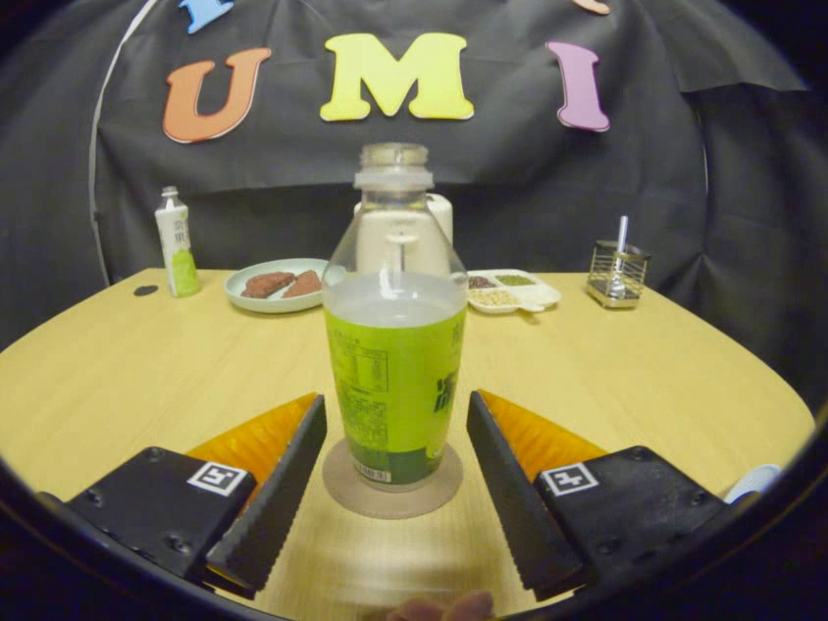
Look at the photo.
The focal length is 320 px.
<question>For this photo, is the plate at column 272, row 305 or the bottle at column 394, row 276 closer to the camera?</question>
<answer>the bottle</answer>
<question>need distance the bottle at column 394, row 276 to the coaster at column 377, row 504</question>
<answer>15.8 cm</answer>
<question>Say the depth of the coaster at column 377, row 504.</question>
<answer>13.7 cm</answer>
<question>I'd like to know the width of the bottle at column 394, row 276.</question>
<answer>5.4 cm</answer>
